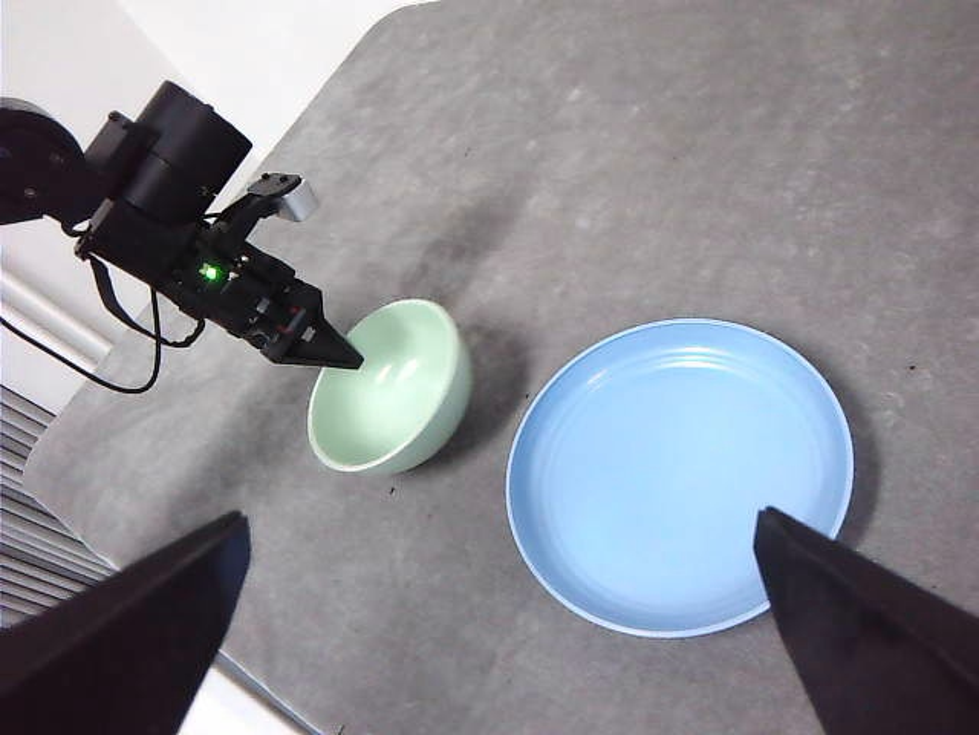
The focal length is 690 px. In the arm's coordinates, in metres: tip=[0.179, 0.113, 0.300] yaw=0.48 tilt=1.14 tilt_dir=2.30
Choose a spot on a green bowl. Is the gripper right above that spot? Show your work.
Green bowl: pixel (390, 388)
Spot straight below the gripper: below the image
Gap right in the image ~ -0.216 m
Gap up in the image ~ 0.271 m
Image right, in the arm's axes = (cos(yaw), sin(yaw)) = (cos(0.48), sin(0.48)) = (0.887, 0.462)
Image up, in the arm's axes = (-sin(yaw), cos(yaw)) = (-0.462, 0.887)
Move = gap right * image right + gap up * image up = -0.216 * (0.887, 0.462) + 0.271 * (-0.462, 0.887) = (-0.317, 0.141) m
Target = tip + move = (0.179, 0.113) + (-0.317, 0.141) = (-0.138, 0.254) m
Length of the move = sqrt((-0.317)**2 + 0.141**2) = 0.347 m
Lined up (within 0.02 m)? 0.347 >= 0.02, so no
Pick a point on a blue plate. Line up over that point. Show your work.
Blue plate: pixel (681, 476)
Spot straight below the gripper: below the image
Gap right in the image ~ -0.017 m
Gap up in the image ~ 0.159 m
Image right, in the arm's axes = (cos(yaw), sin(yaw)) = (cos(0.48), sin(0.48)) = (0.887, 0.462)
Image up, in the arm's axes = (-sin(yaw), cos(yaw)) = (-0.462, 0.887)
Move = gap right * image right + gap up * image up = -0.017 * (0.887, 0.462) + 0.159 * (-0.462, 0.887) = (-0.089, 0.133) m
Target = tip + move = (0.179, 0.113) + (-0.089, 0.133) = (0.090, 0.246) m
Length of the move = sqrt((-0.089)**2 + 0.133**2) = 0.160 m
Lined up before the move (within 0.02 m)? 0.160 >= 0.02, so no
